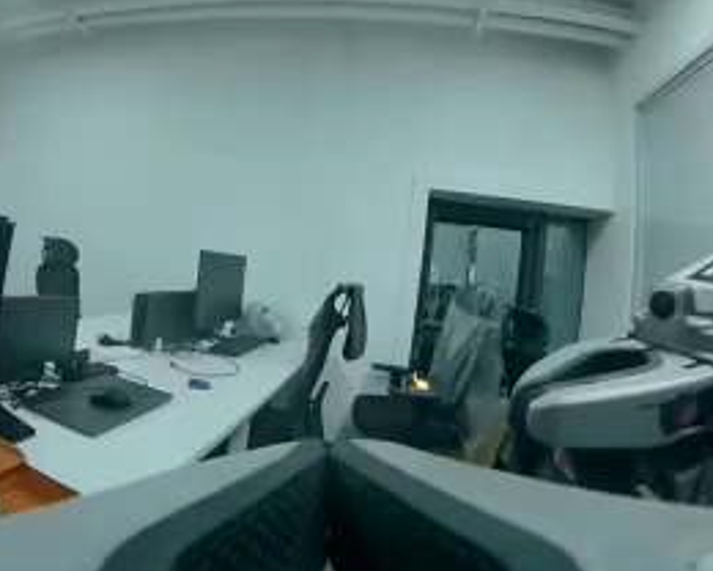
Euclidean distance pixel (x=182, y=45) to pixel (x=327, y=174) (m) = 1.58
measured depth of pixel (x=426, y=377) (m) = 2.59
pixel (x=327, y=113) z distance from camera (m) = 2.57
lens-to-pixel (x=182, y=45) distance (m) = 2.66
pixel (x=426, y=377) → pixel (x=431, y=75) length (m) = 1.96
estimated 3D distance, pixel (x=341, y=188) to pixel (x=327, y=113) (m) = 0.52
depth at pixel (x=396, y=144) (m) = 2.54
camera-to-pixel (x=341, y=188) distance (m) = 2.57
